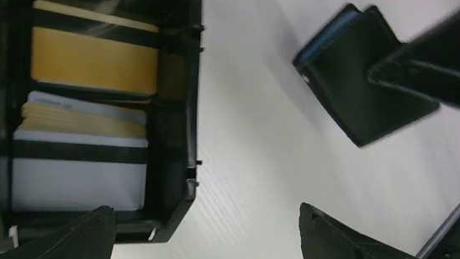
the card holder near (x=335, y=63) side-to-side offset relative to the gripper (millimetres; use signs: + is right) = 108
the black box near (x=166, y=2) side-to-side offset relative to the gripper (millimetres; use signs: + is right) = -27
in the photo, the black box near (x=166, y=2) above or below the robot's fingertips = above
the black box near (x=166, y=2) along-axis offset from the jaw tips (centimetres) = 15.0
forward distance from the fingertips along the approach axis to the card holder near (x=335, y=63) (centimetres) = 16.7
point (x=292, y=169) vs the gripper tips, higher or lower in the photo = higher
